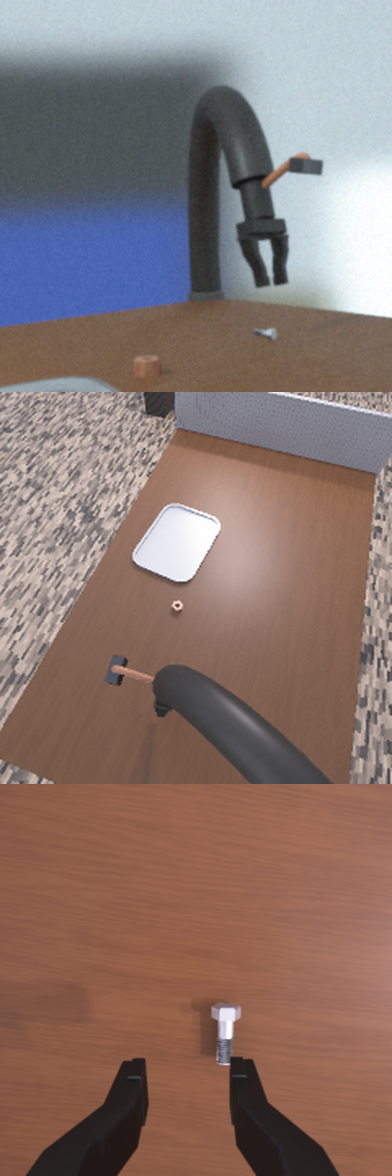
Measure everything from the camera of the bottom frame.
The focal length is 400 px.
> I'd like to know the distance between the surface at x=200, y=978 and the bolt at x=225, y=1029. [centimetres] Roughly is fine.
Around 3 centimetres, point to point.
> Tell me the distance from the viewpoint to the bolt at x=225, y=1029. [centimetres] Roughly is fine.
Close to 24 centimetres.
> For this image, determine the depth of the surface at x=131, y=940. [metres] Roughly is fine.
Roughly 0.24 metres from the viewpoint.
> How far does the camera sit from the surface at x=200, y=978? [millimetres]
Somewhere near 248 millimetres.
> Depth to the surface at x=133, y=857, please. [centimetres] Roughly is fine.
I'd say 23 centimetres.
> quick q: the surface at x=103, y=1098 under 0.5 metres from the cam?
Yes
